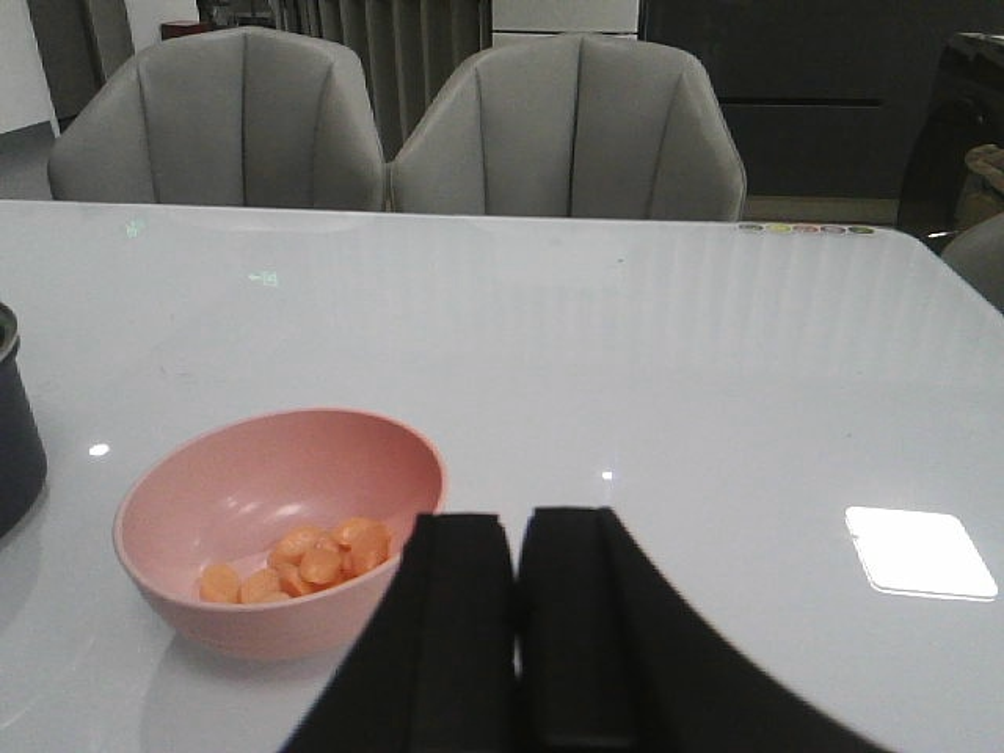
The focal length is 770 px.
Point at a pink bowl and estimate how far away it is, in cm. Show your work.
Pixel: (253, 479)
Opposite edges: (194, 639), (342, 409)
Span in pixels = √((342 - 194)² + (639 - 409)²) = 274 px
Actual span ≈ 12.9 cm
Distance from the camera = focal length · actual span / span in pixels = 770 · 12.9 / 274 = 36.3 cm
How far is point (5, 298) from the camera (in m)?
0.67
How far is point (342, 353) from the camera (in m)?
0.57
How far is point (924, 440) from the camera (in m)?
0.46
